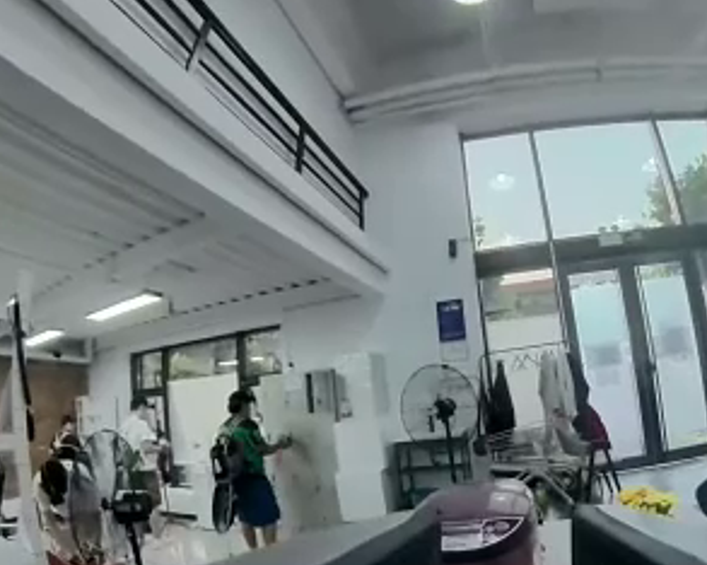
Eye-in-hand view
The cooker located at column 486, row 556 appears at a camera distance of 0.47m.
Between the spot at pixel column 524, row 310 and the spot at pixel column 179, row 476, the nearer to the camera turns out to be the spot at pixel column 524, row 310.
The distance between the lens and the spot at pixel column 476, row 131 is 4.60m.
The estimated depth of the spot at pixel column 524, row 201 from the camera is 4.07m.
